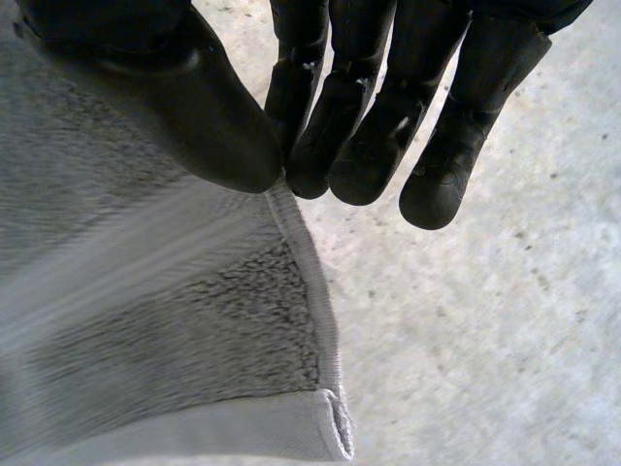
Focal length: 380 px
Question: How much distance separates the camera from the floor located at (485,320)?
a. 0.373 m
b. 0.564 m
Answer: b.

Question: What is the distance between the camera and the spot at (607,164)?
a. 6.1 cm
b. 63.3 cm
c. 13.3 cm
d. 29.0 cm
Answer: b.

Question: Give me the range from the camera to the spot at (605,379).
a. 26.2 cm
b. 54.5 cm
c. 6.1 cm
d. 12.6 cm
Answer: b.

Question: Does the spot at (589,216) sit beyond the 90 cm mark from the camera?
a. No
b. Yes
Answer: a.

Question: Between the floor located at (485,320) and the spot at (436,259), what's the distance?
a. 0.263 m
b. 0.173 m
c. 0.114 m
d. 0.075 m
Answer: c.

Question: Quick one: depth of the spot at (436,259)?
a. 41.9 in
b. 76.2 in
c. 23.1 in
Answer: c.

